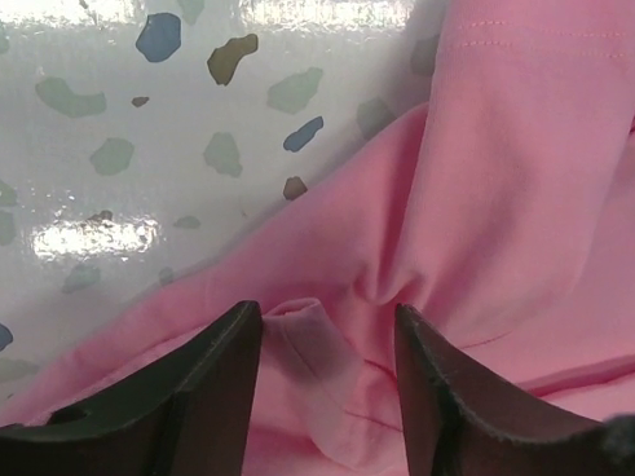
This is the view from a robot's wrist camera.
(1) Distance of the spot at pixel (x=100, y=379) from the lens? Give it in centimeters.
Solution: 16.6 centimeters
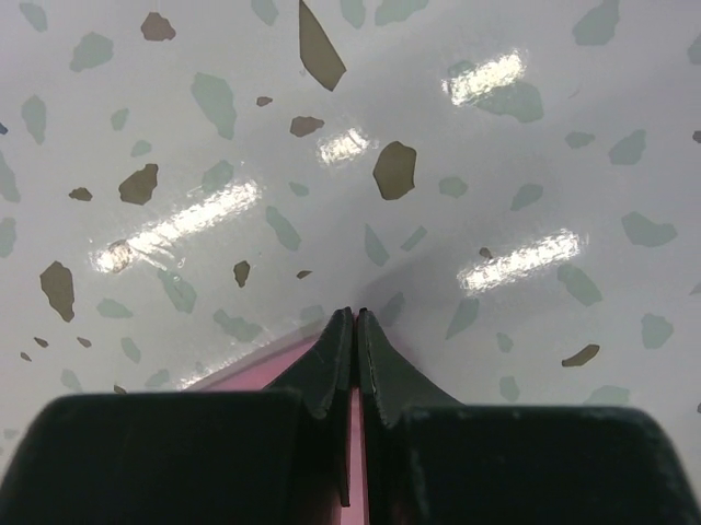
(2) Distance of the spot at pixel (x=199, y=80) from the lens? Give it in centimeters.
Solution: 14.1 centimeters
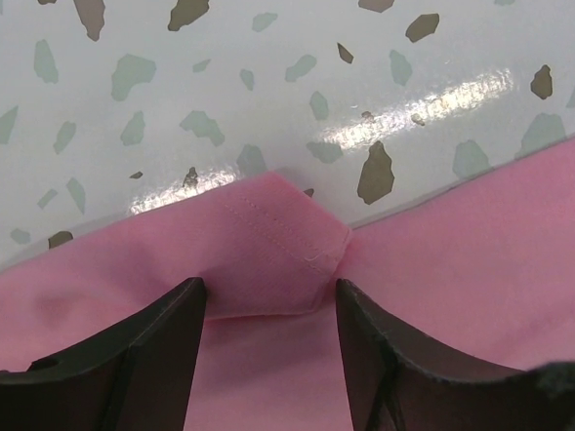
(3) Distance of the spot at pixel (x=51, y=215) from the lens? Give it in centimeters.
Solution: 16.6 centimeters
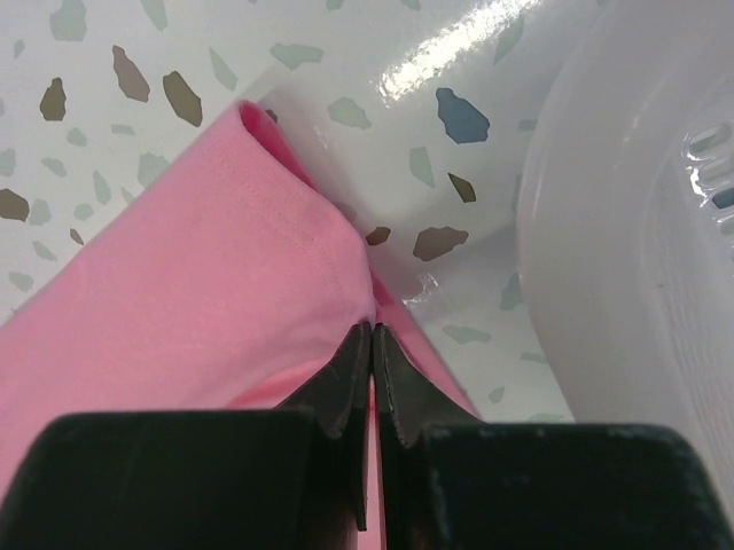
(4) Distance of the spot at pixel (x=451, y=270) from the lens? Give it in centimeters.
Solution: 17.0 centimeters
